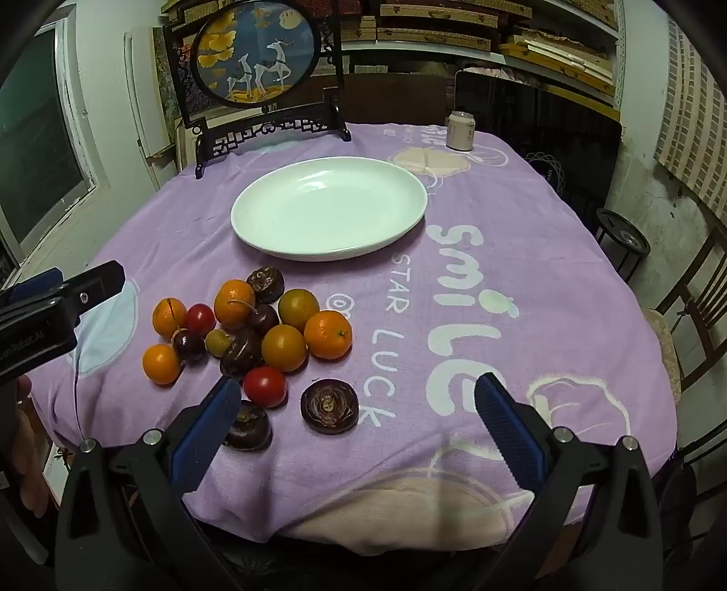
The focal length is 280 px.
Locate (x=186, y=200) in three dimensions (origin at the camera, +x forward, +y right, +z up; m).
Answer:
(0.446, -0.339, 0.189)

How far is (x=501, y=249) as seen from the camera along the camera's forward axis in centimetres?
30.4

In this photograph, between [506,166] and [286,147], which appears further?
[286,147]

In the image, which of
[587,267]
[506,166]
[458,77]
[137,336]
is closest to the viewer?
[137,336]

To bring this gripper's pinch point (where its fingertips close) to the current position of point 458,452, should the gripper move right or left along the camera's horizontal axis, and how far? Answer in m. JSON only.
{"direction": "right", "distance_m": 0.065}

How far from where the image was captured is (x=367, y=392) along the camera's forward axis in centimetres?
20.1

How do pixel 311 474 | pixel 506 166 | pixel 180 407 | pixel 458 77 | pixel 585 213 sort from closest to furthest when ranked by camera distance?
pixel 311 474
pixel 180 407
pixel 506 166
pixel 458 77
pixel 585 213

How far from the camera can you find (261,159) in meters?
0.556

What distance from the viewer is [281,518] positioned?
131 mm

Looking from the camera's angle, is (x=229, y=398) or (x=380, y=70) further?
(x=380, y=70)

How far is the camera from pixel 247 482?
14.7 cm

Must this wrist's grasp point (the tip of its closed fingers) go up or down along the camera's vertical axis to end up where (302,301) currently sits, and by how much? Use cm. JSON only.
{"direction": "up", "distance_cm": 3.3}

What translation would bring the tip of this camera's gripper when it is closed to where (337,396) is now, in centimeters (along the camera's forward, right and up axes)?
(5.0, -1.7, -2.9)

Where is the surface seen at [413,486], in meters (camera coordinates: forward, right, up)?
(0.145, 0.033, -0.119)

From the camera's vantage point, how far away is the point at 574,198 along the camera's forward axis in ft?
3.661

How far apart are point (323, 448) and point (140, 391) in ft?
0.591

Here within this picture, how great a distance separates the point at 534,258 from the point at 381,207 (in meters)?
0.210

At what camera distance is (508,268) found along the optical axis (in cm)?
28.1

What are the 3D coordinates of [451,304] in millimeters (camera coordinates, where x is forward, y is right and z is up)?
(254, 86, -6)

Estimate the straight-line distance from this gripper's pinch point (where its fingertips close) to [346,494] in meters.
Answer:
0.088

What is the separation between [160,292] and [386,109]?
4.106ft

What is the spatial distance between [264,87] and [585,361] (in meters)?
0.768

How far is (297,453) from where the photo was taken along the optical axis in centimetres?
16.6

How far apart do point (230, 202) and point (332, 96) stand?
0.410 m

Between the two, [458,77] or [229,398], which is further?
[458,77]

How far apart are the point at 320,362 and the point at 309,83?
1368 mm

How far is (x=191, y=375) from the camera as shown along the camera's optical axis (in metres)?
0.205
